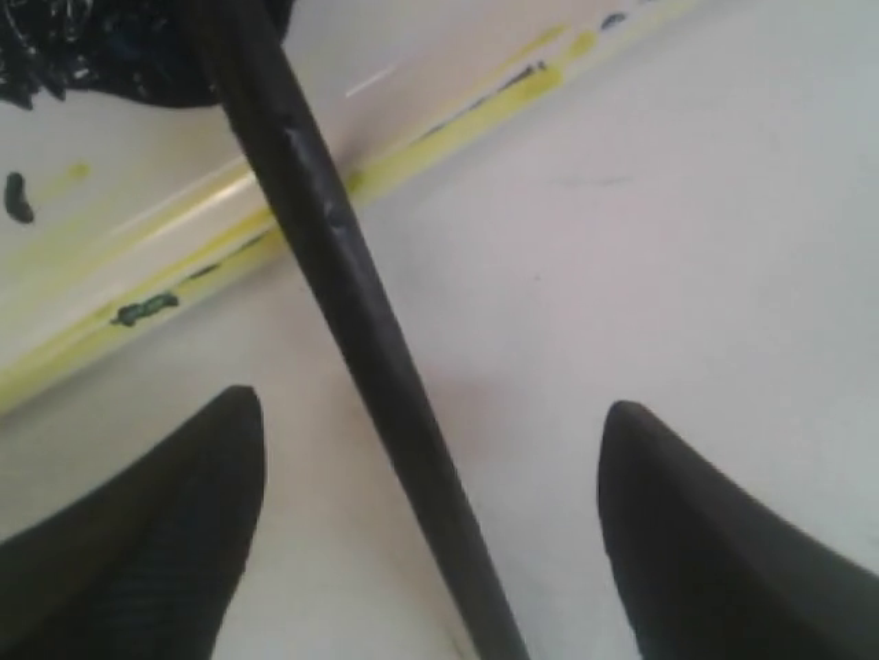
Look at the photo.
What would it take, sideways and vertically, for the arm to point at the brush at 315,233? Answer in a sentence.
Answer: In the plane at right angles to the fingers, the tool must move to align with the brush at 315,233 by 1.7 cm to the left and 4.7 cm up.
Looking at this photo, what's the depth of the brush at 315,233? Answer in a sentence.
Answer: The camera is separated from the brush at 315,233 by 9.5 cm.
